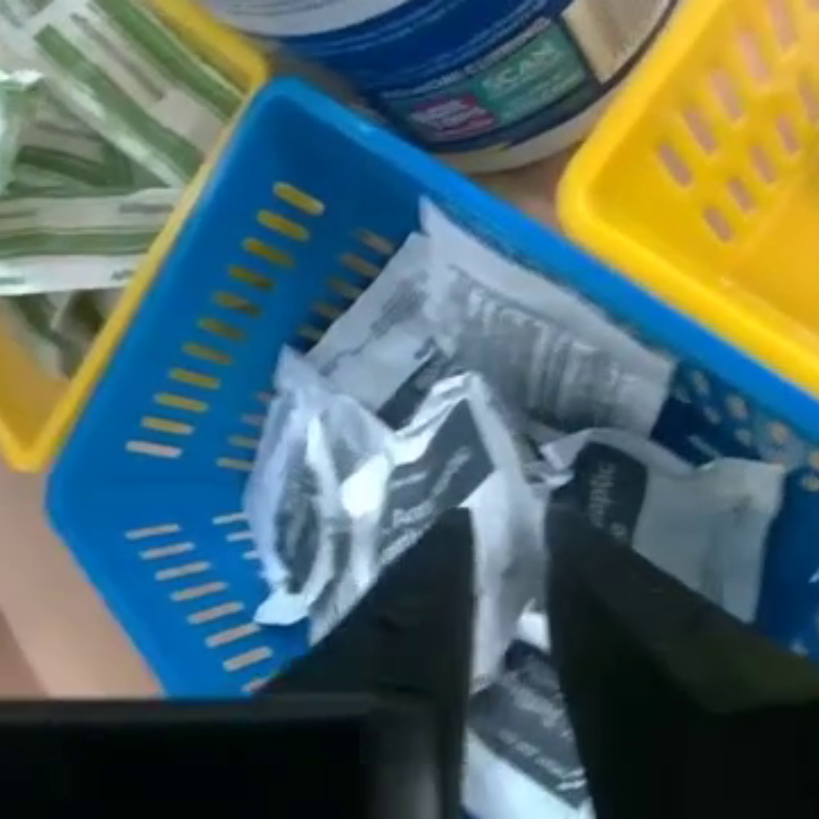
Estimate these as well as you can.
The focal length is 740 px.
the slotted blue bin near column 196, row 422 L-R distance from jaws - Left by 7.3 cm.
